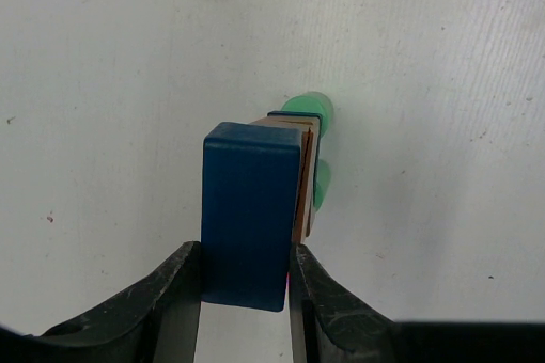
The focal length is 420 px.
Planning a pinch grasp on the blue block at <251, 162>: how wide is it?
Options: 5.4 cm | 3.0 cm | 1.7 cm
3.0 cm
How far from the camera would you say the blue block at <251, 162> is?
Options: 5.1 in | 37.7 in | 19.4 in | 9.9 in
5.1 in
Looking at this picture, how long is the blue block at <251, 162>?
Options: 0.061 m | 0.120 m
0.061 m
